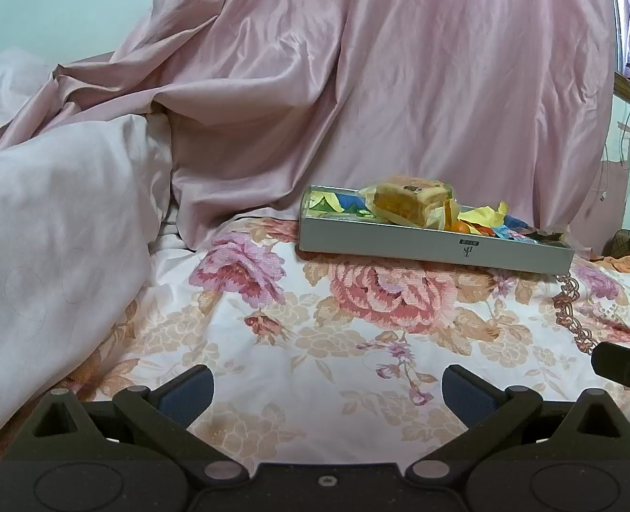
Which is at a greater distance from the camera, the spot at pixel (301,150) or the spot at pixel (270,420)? The spot at pixel (301,150) is further away.
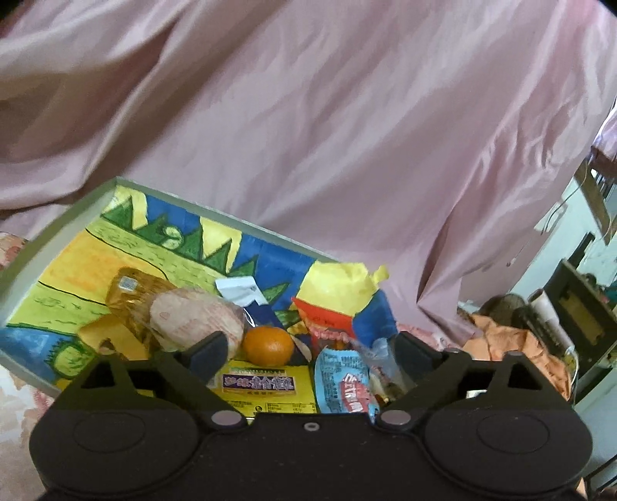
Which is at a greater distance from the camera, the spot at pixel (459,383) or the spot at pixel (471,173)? The spot at pixel (471,173) is further away.
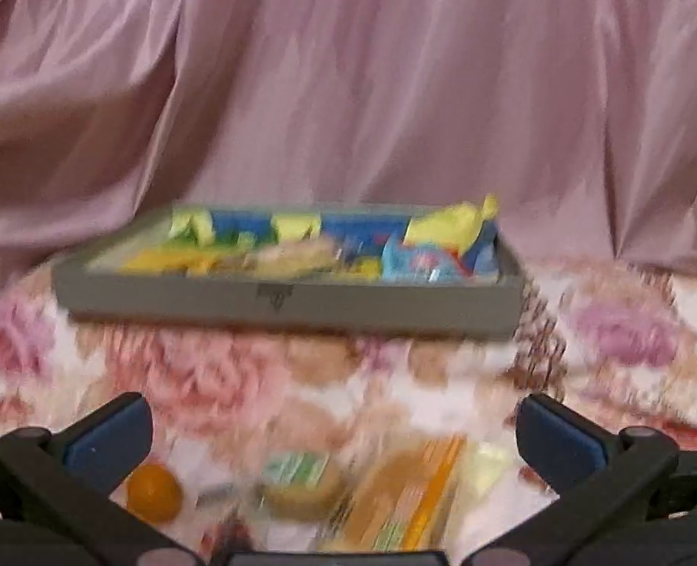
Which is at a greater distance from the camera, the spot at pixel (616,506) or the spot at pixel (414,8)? The spot at pixel (414,8) is further away.
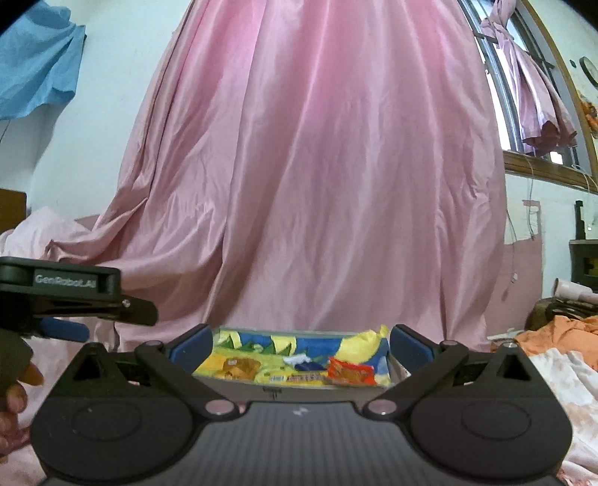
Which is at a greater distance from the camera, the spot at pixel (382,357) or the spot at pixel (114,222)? The spot at pixel (114,222) is further away.
